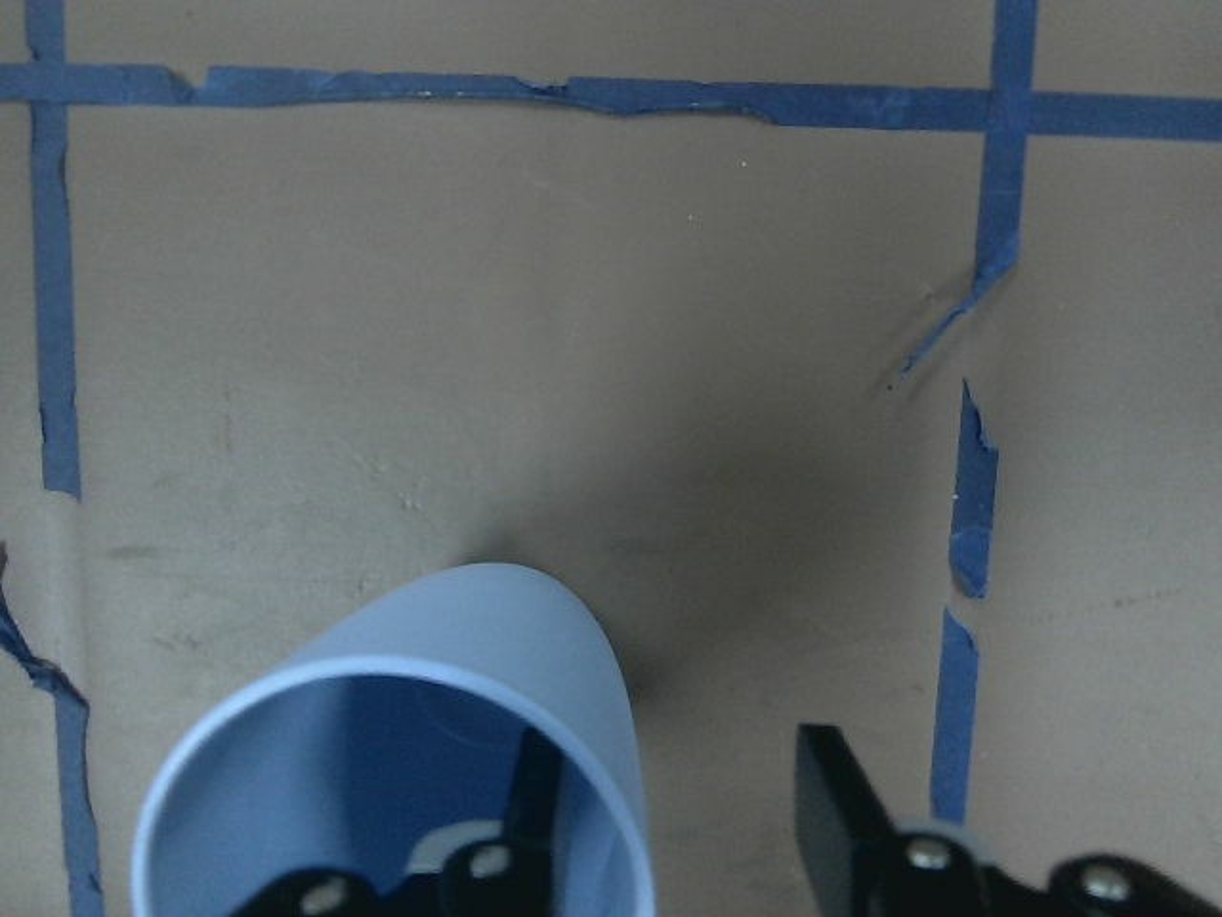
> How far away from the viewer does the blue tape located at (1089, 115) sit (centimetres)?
20.8 cm.
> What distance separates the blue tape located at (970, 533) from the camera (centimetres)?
22.2 cm.
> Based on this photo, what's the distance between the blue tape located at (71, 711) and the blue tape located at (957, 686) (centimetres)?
23.7 cm.
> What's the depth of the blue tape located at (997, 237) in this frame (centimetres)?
21.2 cm.
